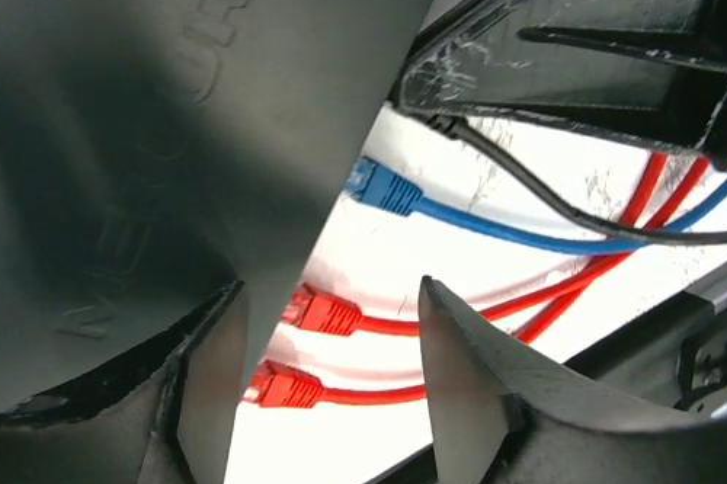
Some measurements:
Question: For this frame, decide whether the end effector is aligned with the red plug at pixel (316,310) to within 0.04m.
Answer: Yep.

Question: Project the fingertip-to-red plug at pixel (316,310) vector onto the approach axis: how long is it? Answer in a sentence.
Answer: In the gripper's forward direction, the gap from the tips to the red plug at pixel (316,310) measures 0.011m.

